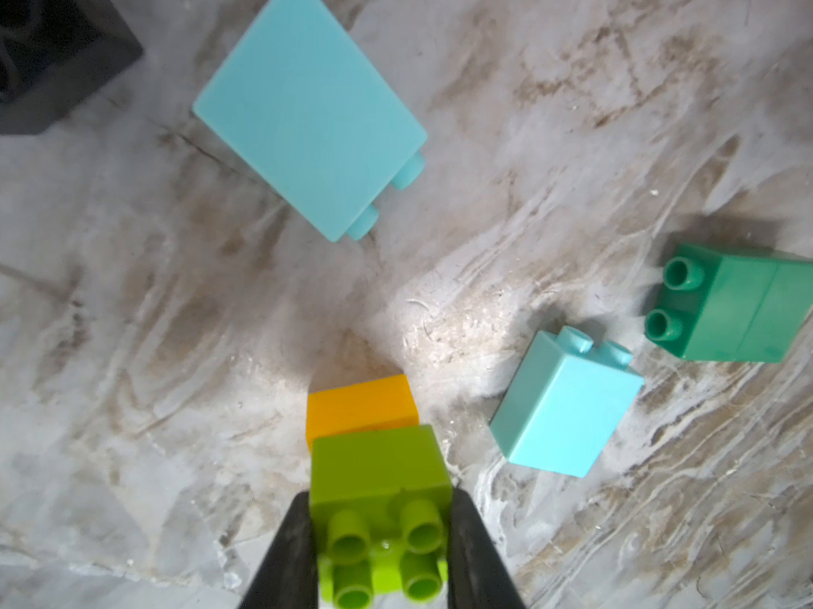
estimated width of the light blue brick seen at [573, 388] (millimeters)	35
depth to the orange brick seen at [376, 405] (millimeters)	110
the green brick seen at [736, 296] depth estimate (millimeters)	112
